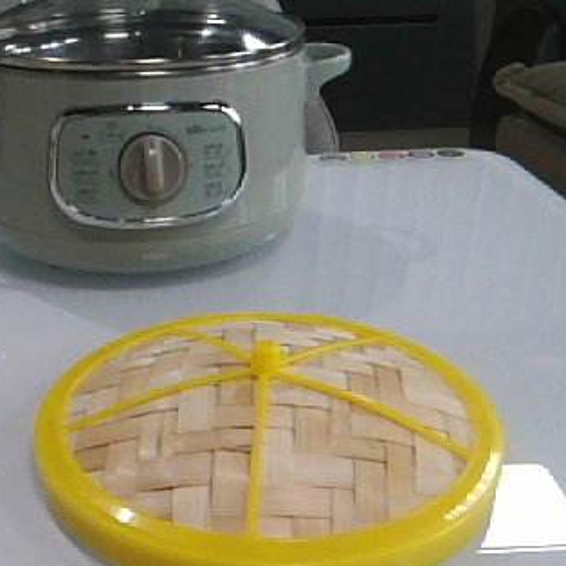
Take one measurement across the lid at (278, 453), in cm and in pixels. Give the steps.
True size ≈ 20.5 cm
Endpoints: (37, 435), (497, 470)
Size in pixels = sqrt((497 - 37)^2 + (470 - 435)^2) = 461 px
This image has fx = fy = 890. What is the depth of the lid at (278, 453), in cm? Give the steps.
Distance = focal length * true size / size in pixels = 890 * 20.5 / 461 = 39.6 cm
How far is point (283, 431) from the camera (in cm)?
38.3
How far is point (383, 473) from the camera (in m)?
0.371
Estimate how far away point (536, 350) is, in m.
0.517
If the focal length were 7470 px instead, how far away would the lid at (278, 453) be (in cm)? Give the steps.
Distance = focal length * true size / size in pixels = 7470 * 20.5 / 461 = 332.2 cm
